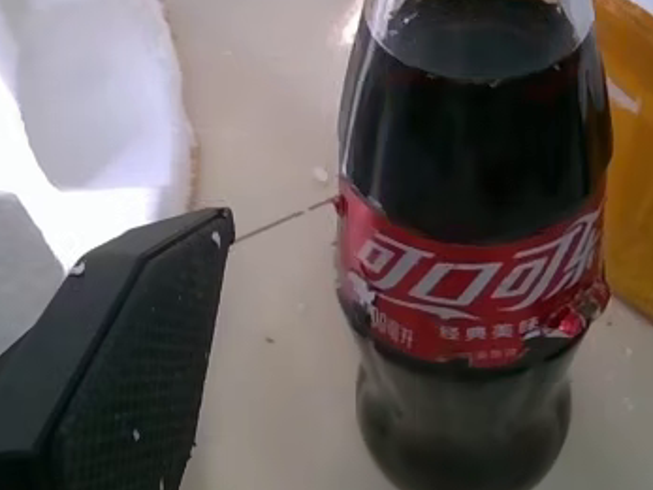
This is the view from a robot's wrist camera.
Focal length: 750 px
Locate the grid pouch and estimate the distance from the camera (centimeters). not in the image
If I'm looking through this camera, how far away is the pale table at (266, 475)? roughly 21.2 cm
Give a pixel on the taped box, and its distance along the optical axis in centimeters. not visible
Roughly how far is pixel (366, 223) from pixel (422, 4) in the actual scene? roughly 4.1 cm
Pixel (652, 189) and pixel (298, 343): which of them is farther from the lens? pixel (298, 343)
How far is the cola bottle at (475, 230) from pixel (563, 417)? roughly 9.9 cm
